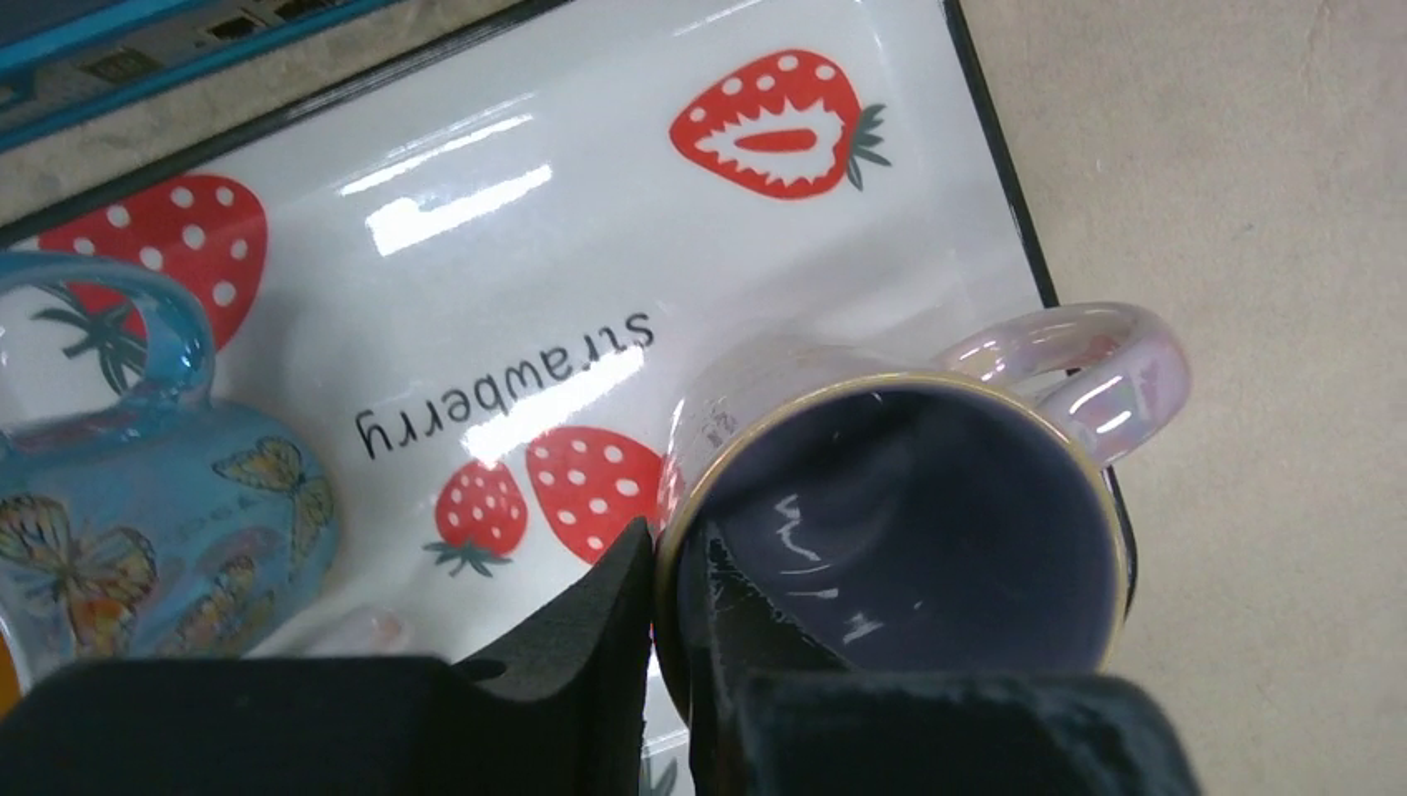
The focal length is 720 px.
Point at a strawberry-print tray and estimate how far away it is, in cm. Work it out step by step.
Location: (628, 181)
Opposite edges: (442, 40), (647, 513)
Apparent size = √((647 − 442)² + (513 − 40)²) = 516 px
Real size ≈ 16.5 cm
Distance from the camera = focal length × real size / apparent size = 720 × 16.5 / 516 = 23.0 cm
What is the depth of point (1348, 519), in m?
0.248
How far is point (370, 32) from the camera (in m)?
0.226
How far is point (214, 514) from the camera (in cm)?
18.6
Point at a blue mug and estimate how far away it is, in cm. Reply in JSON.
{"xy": [168, 514], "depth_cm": 17.3}
